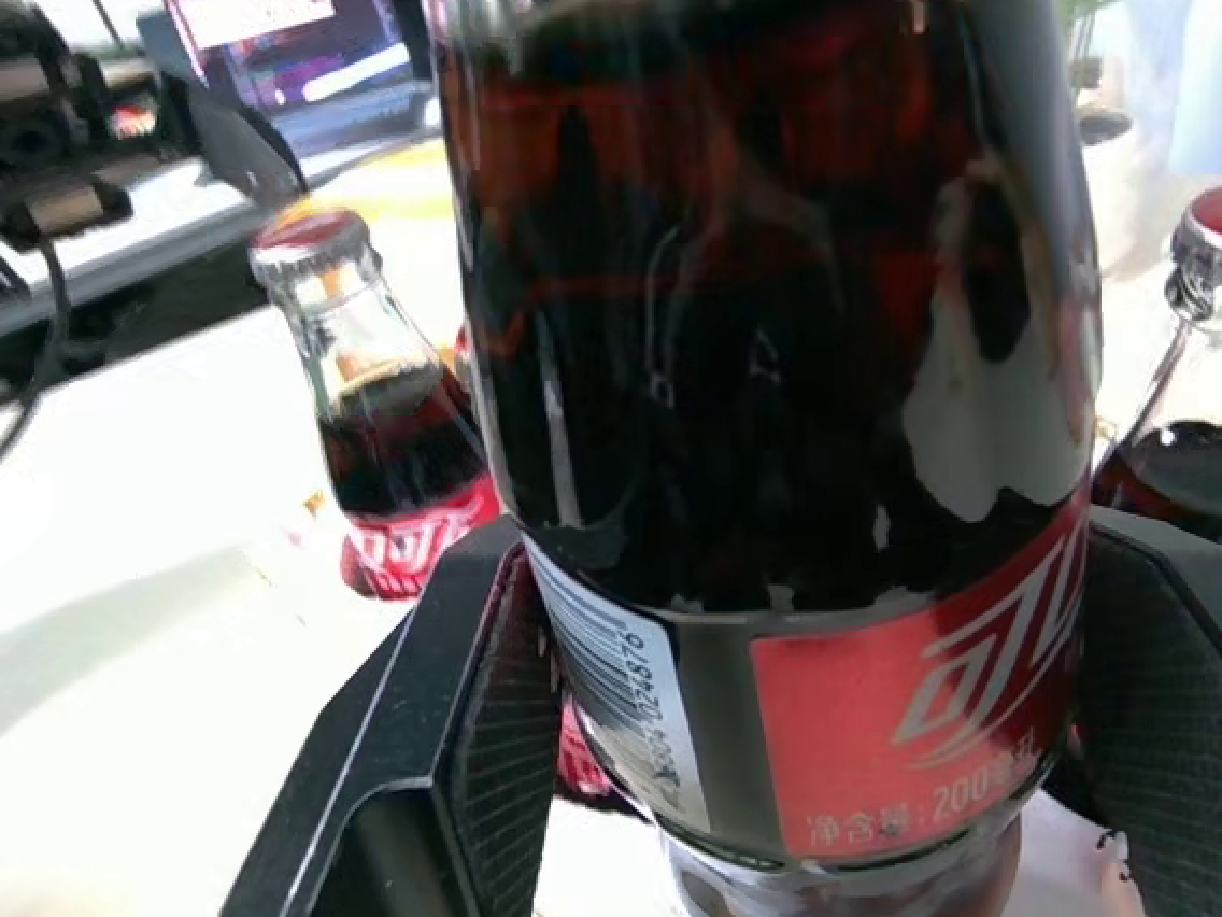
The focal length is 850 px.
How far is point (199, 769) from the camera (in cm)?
32.6
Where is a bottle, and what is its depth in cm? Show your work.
Position in the image: (394, 414)
Edge pixels: (317, 418), (455, 377)
Apparent span = sqrt((455 - 317)^2 + (418 - 377)^2) = 144 px
True span ≈ 3.7 cm
Depth = focal length * true span / apparent span = 850 * 3.7 / 144 = 21.8 cm
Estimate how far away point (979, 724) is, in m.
0.07
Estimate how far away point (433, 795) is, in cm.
5.9
